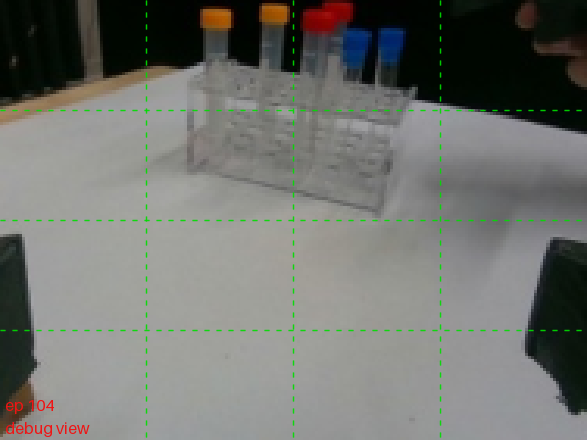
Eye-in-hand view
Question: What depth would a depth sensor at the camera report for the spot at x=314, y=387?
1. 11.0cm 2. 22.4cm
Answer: 2

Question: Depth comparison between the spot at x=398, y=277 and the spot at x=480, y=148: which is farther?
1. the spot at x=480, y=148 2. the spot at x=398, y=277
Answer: 1

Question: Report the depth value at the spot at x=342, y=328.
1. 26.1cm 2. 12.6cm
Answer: 1

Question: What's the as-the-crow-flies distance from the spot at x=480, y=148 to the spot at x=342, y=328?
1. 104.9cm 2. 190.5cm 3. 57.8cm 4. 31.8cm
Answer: 4

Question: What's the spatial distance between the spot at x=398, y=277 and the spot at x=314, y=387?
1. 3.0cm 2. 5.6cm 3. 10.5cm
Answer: 3

